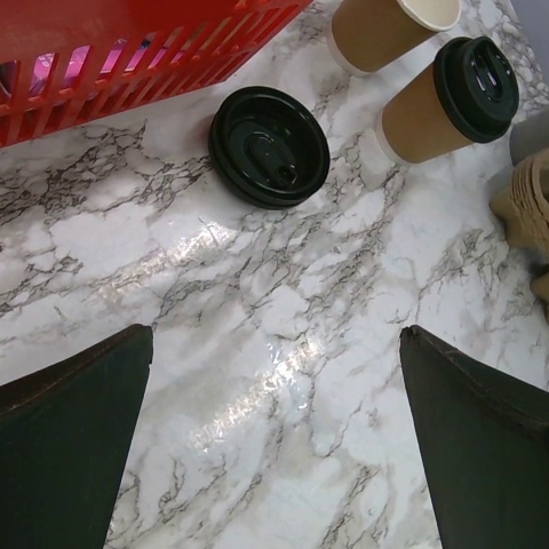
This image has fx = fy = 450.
More than 5 in wide: is that true of the coffee cup near column 462, row 102? (Y/N)

N.

Test: the black lid near column 269, row 148 width greater than 1.8 in? (Y/N)

Y.

